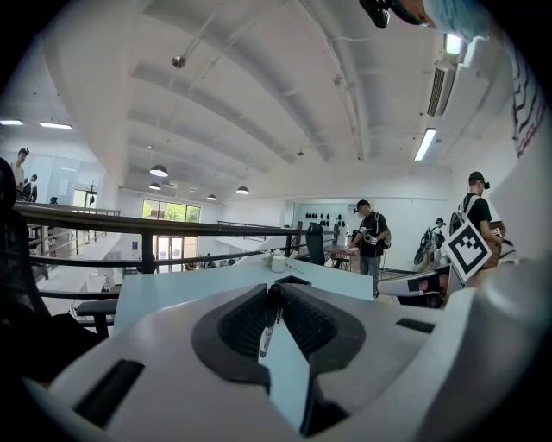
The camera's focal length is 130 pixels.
10 meters: is the surface at (265,210) farther than that from the camera? Yes or no?
Answer:
no
Next, the distance between the surface at (368,195) and the surface at (203,146).
Answer:
5.94 meters
How far back from the lens is the surface at (368,195)?
Answer:
3.74 meters
Report the depth value at the surface at (247,153).
Answer:
4.82 meters
How far does the surface at (344,293) sit from the surface at (265,210)?
Answer:
5.77 meters
